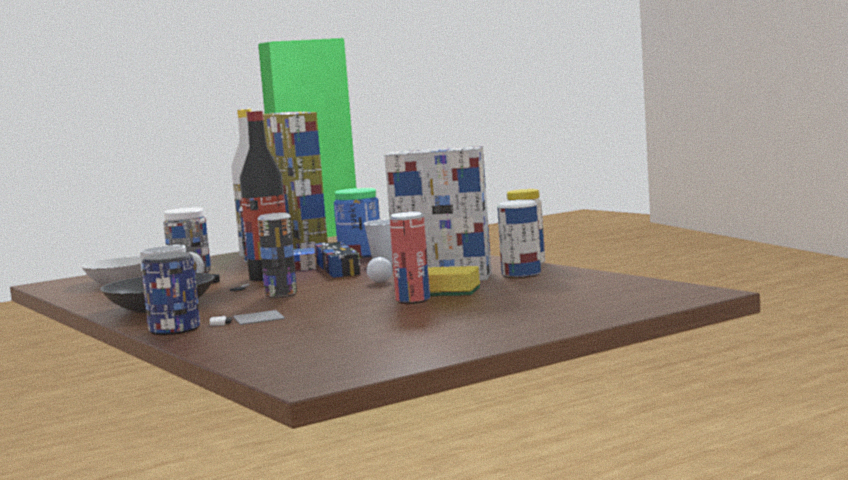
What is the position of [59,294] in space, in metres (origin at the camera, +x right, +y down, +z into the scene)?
(-0.657, 0.098, 2.119)

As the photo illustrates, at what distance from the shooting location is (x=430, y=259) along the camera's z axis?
6.389ft

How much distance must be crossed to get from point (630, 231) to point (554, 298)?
5.457m

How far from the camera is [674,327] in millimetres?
1580

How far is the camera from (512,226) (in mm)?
1914

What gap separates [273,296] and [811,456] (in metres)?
1.647

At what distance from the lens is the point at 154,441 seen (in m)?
3.484

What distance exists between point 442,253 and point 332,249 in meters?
0.290

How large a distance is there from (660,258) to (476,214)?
4.271m

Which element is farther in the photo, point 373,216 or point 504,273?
point 373,216

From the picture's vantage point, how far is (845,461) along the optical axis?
2879mm

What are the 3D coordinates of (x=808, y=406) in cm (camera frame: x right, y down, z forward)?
(109.4, 47.4, 334.5)

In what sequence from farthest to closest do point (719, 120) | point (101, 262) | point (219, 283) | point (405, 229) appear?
point (719, 120), point (101, 262), point (219, 283), point (405, 229)

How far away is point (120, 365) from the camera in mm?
4521

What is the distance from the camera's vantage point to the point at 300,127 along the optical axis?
2359 mm

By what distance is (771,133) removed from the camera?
20.069 ft

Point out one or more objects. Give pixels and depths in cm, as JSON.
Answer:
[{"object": "tile", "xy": [258, 317], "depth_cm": 175.1}, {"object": "sponge", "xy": [453, 280], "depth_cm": 181.4}]

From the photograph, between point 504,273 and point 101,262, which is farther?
point 101,262
